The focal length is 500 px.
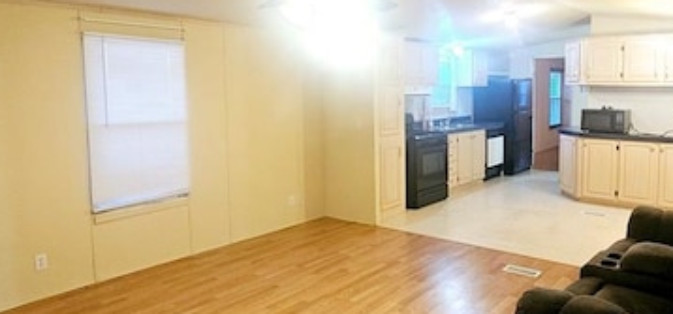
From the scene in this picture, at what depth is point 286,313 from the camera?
139 inches

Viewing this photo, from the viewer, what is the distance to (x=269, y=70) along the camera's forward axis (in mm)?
5347

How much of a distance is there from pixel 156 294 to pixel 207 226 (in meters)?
1.06

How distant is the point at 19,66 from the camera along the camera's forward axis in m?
3.79

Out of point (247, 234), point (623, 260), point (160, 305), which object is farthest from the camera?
point (247, 234)

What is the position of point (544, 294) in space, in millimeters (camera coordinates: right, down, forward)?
(846, 553, 1987)

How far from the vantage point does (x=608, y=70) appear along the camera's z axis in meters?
5.91

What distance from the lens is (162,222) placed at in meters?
4.67

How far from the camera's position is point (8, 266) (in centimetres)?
388

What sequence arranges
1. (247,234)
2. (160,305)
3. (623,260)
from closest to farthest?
(623,260), (160,305), (247,234)

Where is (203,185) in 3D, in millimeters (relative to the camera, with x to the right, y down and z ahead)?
(-1207, 247, 4935)

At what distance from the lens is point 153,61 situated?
14.6ft

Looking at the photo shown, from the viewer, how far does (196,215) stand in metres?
4.90

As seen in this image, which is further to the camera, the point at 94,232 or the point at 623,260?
the point at 94,232

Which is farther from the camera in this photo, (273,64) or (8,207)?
(273,64)

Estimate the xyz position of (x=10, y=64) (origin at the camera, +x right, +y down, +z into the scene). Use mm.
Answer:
(-2227, -655, 3755)

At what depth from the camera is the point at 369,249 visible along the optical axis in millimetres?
4753

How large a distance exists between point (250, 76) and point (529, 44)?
537cm

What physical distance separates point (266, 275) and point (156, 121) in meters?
1.61

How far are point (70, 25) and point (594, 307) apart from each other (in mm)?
3960

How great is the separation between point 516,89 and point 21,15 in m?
6.60

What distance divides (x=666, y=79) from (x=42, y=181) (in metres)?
6.32

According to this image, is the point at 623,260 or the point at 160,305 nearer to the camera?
the point at 623,260
